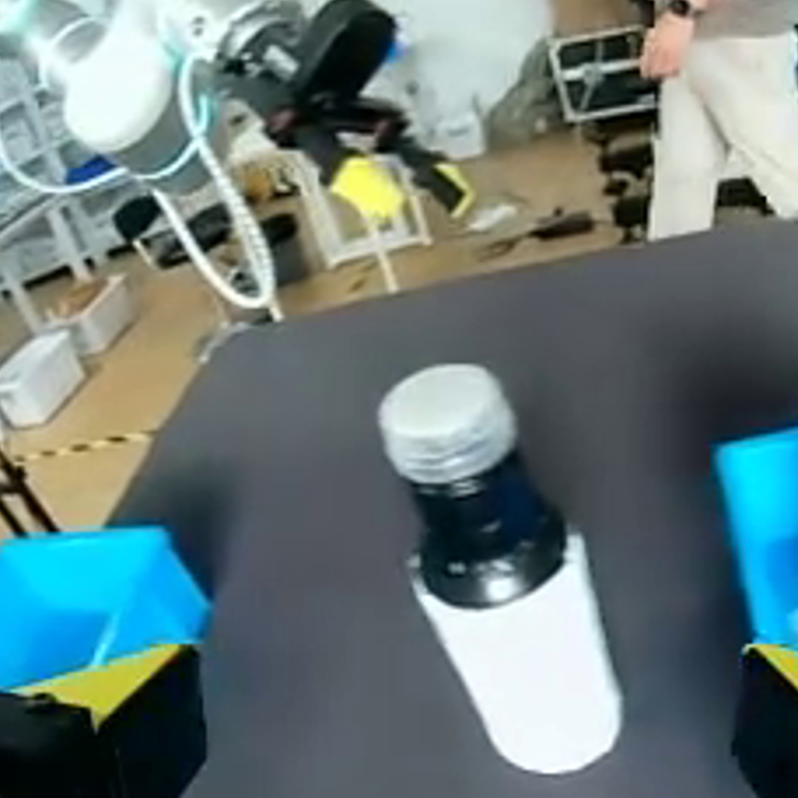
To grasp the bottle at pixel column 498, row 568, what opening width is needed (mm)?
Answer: 62 millimetres.
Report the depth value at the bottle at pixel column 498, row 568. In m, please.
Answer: 0.246 metres.
